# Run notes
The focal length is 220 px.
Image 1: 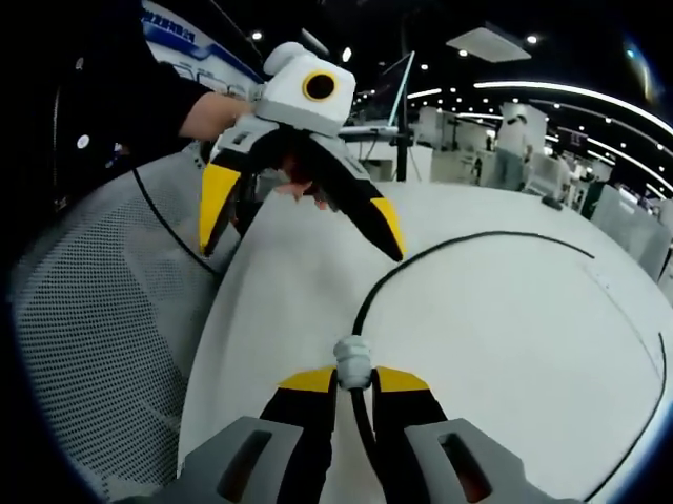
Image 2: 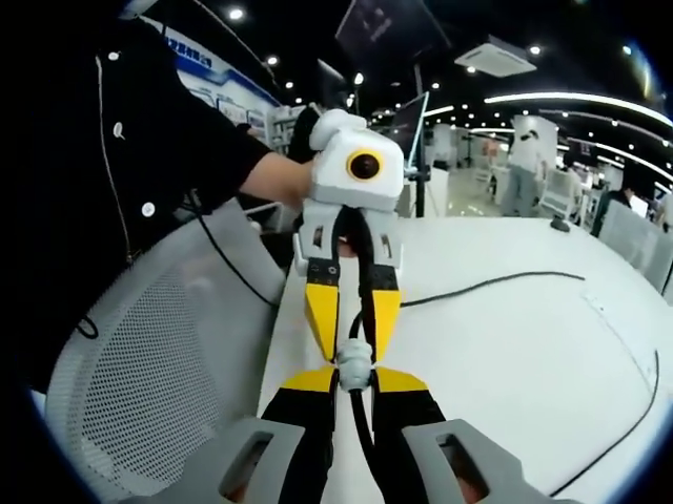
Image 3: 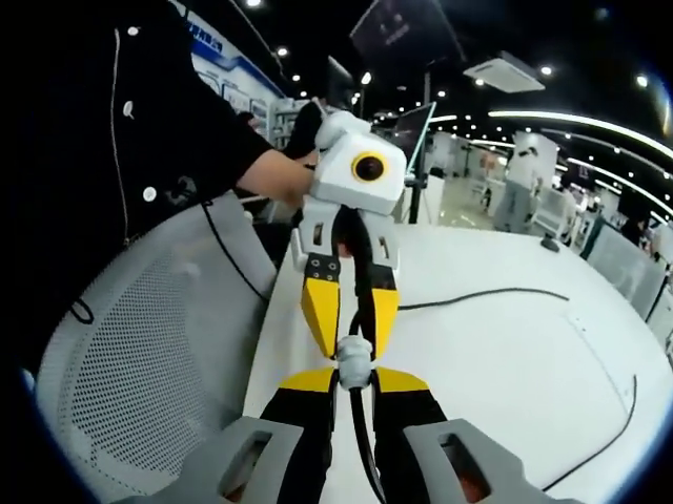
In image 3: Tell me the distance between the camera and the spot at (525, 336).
25.8 cm.
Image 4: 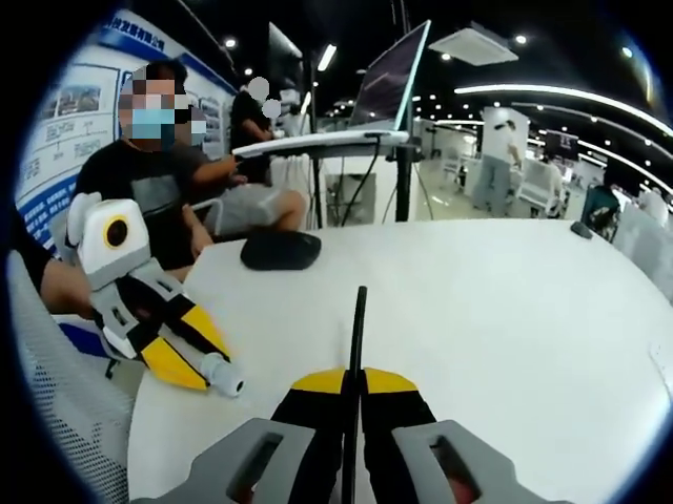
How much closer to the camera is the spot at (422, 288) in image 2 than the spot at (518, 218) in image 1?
6.8 cm.
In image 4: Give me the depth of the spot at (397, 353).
15.1 cm.
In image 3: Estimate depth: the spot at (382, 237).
19.2 cm.
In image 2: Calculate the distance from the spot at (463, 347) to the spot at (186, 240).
36.4 cm.
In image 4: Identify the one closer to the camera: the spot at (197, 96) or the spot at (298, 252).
The spot at (298, 252).
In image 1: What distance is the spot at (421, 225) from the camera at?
35.9 cm.
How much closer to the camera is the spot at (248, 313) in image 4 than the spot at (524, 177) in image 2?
195.0 cm.
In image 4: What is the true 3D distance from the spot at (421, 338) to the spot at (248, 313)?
15.0 cm.
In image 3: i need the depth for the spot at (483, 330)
27.7 cm.
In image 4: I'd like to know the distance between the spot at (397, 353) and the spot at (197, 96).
324.6 cm.
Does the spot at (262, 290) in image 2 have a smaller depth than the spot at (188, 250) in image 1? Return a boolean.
False
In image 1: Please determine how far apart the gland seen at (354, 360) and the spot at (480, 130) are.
530.9 cm.
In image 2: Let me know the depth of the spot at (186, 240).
22.3 cm.
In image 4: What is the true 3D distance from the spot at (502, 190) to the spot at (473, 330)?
297.8 cm.
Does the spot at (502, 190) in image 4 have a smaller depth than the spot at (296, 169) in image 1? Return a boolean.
False
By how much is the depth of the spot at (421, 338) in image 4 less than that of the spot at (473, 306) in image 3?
16.5 cm.
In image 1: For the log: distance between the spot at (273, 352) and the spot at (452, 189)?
61.8 cm.
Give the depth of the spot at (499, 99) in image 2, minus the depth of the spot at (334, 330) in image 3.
266.3 cm.
